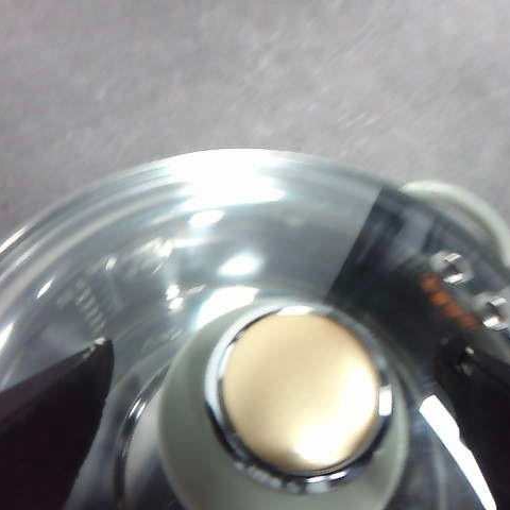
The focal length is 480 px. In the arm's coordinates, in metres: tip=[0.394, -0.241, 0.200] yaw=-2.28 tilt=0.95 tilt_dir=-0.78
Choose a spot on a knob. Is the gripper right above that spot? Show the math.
Knob: pixel (298, 398)
Going straight down, the gripper lands at: (277, 353)
Error right in the picture ≈ 0.005 m
Error up in the picture ≈ -0.013 m
Picture right, in the arm's axes = (cos(yaw), sin(yaw)) = (cos(-2.28), sin(-2.28)) = (-0.651, -0.759)
Picture up, in the arm's axes = (-sin(yaw), cos(yaw)) = (0.759, -0.651)
Move = error right × picture right + error up × picture up = 0.005 × (-0.651, -0.759) + (-0.013) × (0.759, -0.651) = (-0.013, 0.005) m
New position = tip + move = (0.394, -0.241) + (-0.013, 0.005) = (0.381, -0.236) m
Length of the move = √((-0.013)² + 0.005²) = 0.014 m
Lined up (within 0.02 m)? 0.014 < 0.02, so yes
